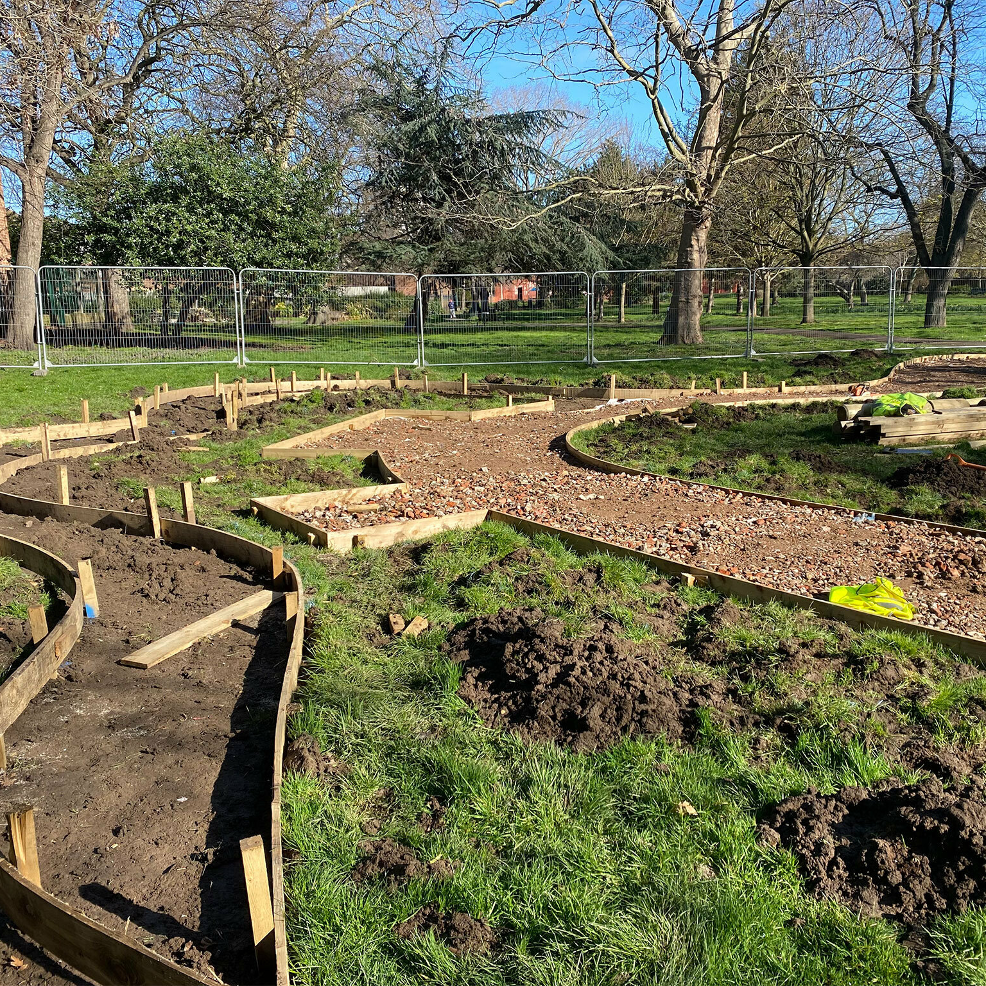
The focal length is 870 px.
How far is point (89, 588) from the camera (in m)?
4.973
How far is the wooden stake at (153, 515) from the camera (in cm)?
631.6
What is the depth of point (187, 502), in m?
6.461
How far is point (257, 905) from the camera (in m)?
2.379
